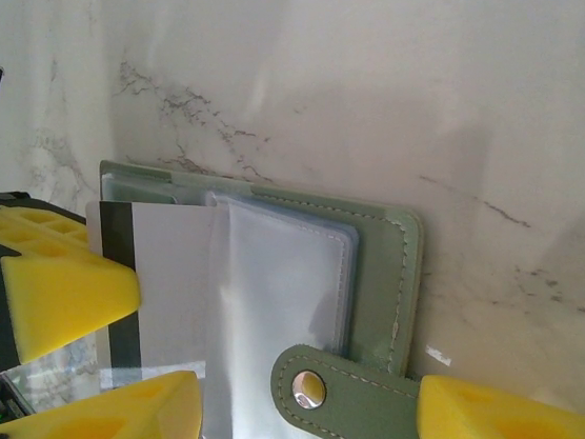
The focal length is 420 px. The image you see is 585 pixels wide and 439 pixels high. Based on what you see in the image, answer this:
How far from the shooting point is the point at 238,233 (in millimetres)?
128

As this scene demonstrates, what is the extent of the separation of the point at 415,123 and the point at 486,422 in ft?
0.202

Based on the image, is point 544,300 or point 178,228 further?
point 178,228

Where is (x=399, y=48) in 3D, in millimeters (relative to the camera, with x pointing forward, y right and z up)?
(93, 24, 38)

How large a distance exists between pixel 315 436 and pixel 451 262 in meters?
0.065

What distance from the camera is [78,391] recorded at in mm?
282

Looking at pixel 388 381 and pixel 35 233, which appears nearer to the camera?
pixel 388 381

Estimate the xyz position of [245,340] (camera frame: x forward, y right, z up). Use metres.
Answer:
(0.131, -0.015, -0.038)

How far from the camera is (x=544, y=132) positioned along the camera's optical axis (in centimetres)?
7.5

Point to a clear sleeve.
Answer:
(277, 294)

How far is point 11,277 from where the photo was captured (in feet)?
0.412

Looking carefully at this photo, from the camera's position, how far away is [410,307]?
9.6cm

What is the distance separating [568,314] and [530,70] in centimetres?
4.6

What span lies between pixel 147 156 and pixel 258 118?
0.231ft

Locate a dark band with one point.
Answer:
[124, 341]

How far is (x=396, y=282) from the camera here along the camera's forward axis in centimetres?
9.8

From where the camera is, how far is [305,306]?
0.366 ft

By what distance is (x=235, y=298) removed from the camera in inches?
5.22

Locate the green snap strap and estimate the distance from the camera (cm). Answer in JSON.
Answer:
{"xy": [340, 394], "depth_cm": 10.1}

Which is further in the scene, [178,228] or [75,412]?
[178,228]
